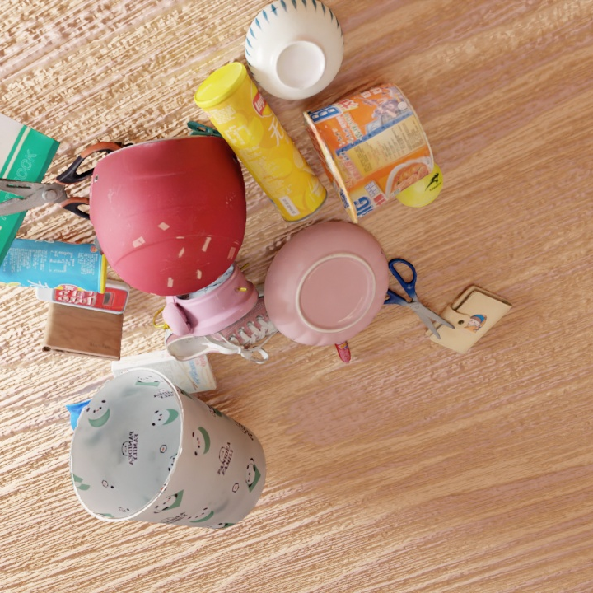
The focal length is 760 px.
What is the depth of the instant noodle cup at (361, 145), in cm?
92.1
